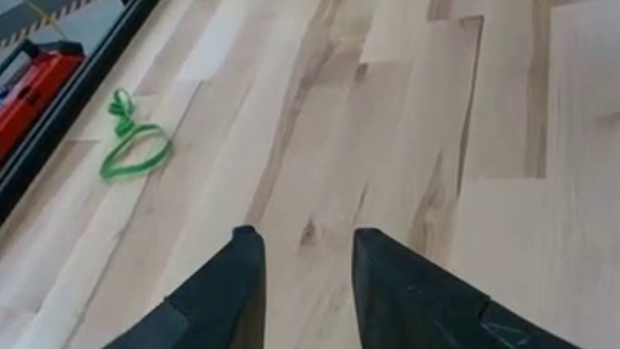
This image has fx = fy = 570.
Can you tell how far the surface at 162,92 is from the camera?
~502mm

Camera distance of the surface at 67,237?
~416mm

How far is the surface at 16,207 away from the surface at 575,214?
~414mm

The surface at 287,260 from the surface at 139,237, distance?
~118mm

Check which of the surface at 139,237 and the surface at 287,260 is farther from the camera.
the surface at 139,237

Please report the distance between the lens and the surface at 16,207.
~461mm

